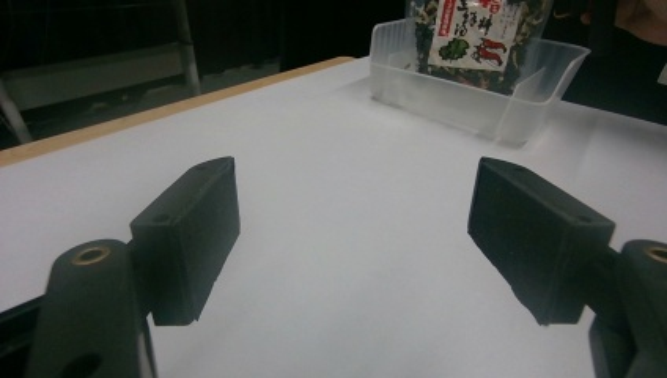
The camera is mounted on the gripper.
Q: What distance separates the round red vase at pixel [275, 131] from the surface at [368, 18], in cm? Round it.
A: There isn't a round red vase in this view.
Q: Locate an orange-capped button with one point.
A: I can't answer that: there isn't an orange-capped button in the photo.
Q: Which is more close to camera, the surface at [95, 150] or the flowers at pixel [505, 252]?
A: I can't spot any flowers.
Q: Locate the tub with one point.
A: [479, 93]
